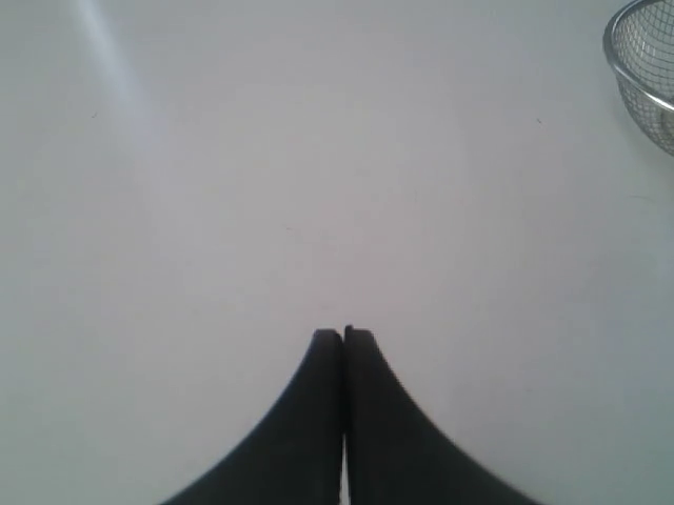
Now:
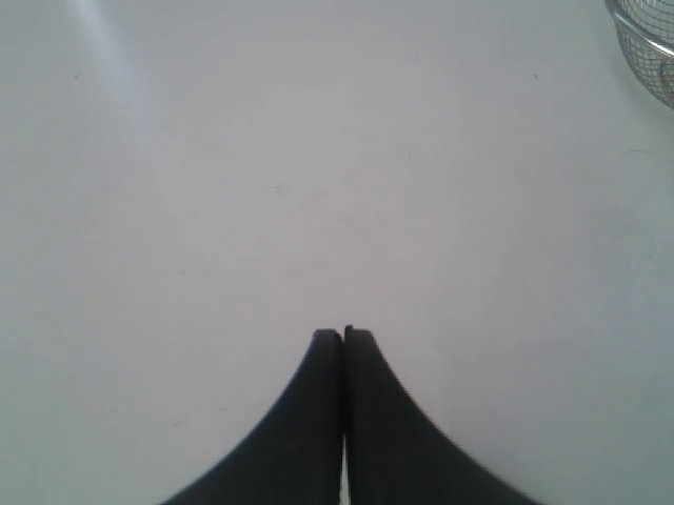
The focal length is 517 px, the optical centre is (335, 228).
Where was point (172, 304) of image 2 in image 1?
[184, 347]
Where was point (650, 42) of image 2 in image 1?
[648, 95]
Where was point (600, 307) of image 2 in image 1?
[604, 357]
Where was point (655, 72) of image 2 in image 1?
[655, 123]
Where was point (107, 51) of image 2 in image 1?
[125, 92]
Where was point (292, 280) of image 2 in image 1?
[301, 324]
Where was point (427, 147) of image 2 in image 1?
[433, 192]
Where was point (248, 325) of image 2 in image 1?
[257, 370]
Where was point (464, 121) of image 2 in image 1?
[470, 166]
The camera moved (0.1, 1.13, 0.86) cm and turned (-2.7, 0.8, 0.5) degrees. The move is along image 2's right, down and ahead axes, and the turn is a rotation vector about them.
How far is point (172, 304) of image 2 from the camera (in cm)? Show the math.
Same point in image 1: (184, 347)
Lens distortion: small
With the camera's turn undone = (184, 347) rotated by (2.7, -0.8, -0.5) degrees = (179, 323)
Disparity in y = 323 − 304 = 19 px
Pixels from centre = 323 − 228 = 95 px
Depth = (focal length × move down − pixels from centre × move ahead) / disparity = (517 × 1.13 − 95 × 0.86) / 19 = (584.21 − 81.7) / 19 = 502.51 / 19 = 26.4 cm
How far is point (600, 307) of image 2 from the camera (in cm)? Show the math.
Same point in image 1: (604, 357)
Lens distortion: small
With the camera's turn undone = (604, 357) rotated by (2.7, -0.8, -0.5) degrees = (593, 328)
Disparity in y = 328 − 307 = 21 px
Pixels from centre = 328 − 228 = 100 px
Depth = (focal length × move down − pixels from centre × move ahead) / disparity = (517 × 1.13 − 100 × 0.86) / 21 = (584.21 − 86) / 21 = 498.21 / 21 = 23.7 cm
